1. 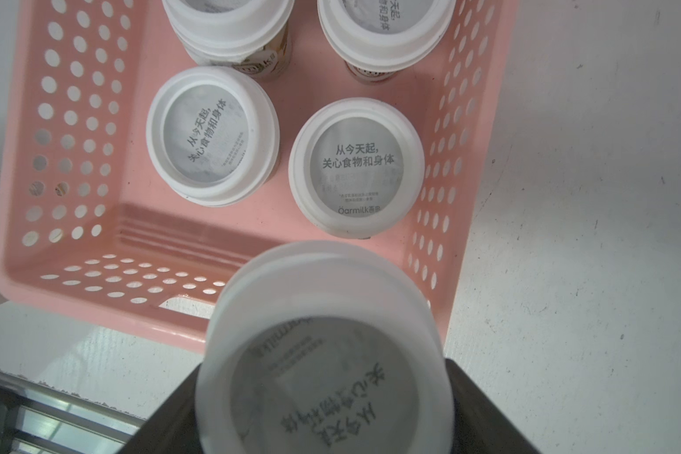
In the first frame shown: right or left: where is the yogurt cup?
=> Left.
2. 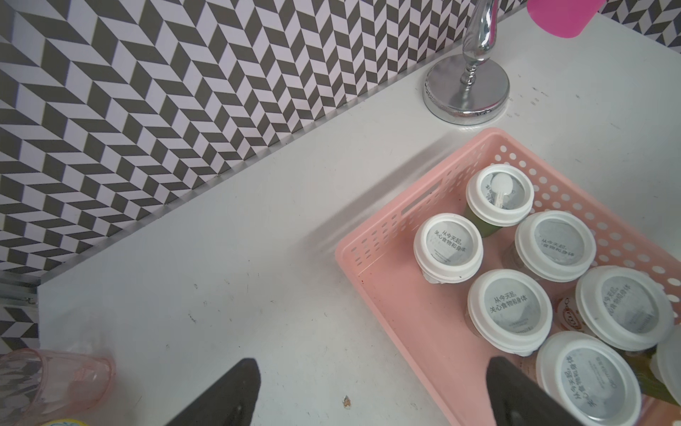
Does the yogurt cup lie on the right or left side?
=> Right.
